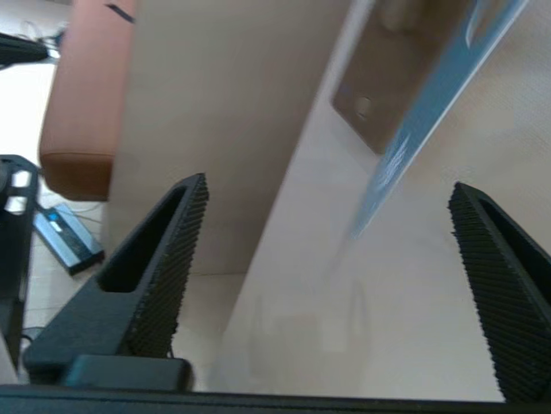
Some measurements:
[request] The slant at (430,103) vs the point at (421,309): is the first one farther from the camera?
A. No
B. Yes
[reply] A
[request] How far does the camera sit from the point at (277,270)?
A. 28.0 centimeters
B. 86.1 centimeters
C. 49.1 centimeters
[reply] C
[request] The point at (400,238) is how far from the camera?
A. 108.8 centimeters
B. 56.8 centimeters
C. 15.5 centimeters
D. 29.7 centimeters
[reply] D
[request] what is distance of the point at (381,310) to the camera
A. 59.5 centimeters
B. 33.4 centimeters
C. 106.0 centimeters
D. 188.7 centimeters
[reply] B
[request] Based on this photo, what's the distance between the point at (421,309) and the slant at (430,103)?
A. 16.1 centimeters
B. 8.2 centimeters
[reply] A
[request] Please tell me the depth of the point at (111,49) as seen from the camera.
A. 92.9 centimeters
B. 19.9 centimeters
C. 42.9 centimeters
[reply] A
